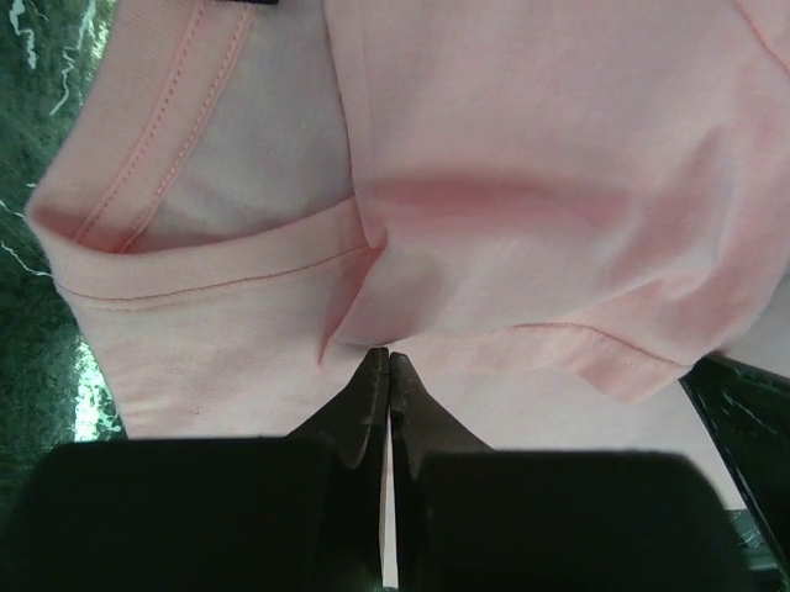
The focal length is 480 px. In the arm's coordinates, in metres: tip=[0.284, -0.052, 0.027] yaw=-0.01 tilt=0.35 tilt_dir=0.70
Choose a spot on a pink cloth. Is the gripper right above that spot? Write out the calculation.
Pink cloth: at (527, 196)
Where the gripper would land: (381, 338)
Gap right in the picture ~ 0.043 m
Gap up in the picture ~ 0.046 m
Picture right, in the arm's axes = (cos(yaw), sin(yaw)) = (cos(-0.01), sin(-0.01)) = (1.000, -0.010)
Picture up, in the arm's axes = (-sin(yaw), cos(yaw)) = (0.010, 1.000)
Move = gap right * picture right + gap up * picture up = 0.043 * (1.000, -0.010) + 0.046 * (0.010, 1.000) = (0.043, 0.046) m
Target = tip + move = (0.284, -0.052) + (0.043, 0.046) = (0.327, -0.006) m
Length of the move = sqrt(0.043**2 + 0.046**2) = 0.063 m
Lined up (within 0.02 m)? 0.063 >= 0.02, so no
